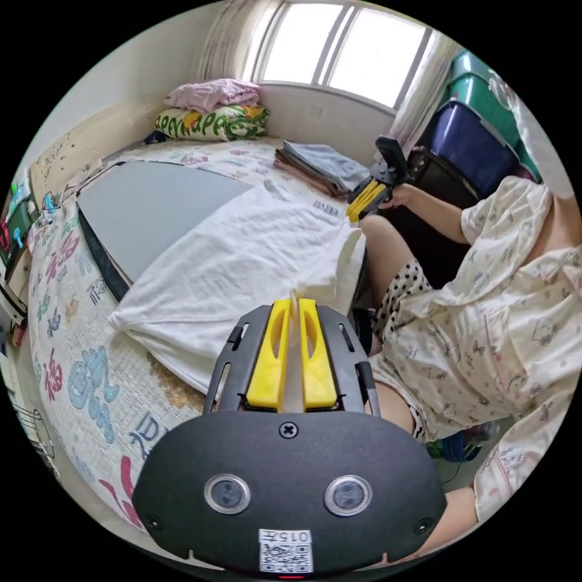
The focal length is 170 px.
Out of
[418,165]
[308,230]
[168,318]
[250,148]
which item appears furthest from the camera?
[250,148]

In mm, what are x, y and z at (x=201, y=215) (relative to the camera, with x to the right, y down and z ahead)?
(-294, -262, 468)

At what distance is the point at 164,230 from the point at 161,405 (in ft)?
1.541

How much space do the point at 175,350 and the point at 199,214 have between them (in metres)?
0.422

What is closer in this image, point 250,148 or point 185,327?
point 185,327

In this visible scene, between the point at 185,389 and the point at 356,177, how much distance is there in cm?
118.0

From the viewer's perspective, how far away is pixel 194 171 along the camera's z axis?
63.6cm

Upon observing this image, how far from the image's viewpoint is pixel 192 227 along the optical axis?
1.428ft

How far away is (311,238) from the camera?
1.715 feet

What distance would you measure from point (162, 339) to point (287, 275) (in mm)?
325

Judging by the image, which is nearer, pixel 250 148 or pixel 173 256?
pixel 173 256

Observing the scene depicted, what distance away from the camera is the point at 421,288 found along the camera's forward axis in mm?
577

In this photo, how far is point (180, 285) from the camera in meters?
0.348

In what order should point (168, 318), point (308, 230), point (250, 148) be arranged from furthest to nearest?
point (250, 148)
point (308, 230)
point (168, 318)

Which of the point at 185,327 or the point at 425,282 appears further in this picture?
the point at 425,282

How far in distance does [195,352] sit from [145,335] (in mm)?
129

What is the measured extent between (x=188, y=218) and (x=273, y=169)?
2.128 ft

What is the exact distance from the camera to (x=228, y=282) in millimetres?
381

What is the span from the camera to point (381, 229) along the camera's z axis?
0.669m

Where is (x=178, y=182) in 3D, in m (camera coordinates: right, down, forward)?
(-0.508, -0.506, 0.552)

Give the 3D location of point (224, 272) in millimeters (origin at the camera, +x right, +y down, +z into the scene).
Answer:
(-166, -59, 391)

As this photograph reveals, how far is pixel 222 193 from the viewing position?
54.9 centimetres

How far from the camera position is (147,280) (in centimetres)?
33.0
